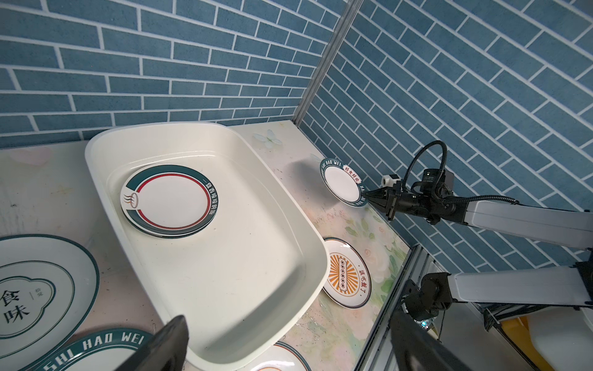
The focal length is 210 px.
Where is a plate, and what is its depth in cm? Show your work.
Location: (48, 269)
Opposite edges: (49, 235), (49, 353)
Span in the image = 353 - 235 = 118 px
Real span ~ 16.0 cm
Distance = focal length * real span / span in the image = 210 * 16.0 / 118 = 28.5 cm
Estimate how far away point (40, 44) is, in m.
0.339
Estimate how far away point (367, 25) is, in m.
0.719
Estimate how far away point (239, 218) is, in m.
0.503
